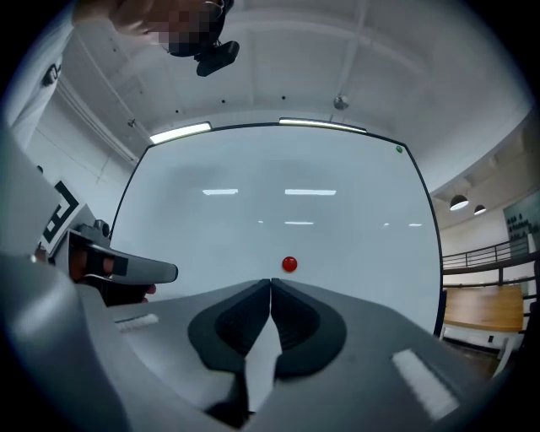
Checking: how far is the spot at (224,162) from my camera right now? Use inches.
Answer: 13.3 in.
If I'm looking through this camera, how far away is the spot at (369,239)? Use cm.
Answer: 24.0 cm.
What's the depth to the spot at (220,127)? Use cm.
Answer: 40.2 cm.
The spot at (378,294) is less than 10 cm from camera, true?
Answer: No.
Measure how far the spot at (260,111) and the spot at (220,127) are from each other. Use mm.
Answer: 2044 mm.
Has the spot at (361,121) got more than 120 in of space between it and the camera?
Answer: No.
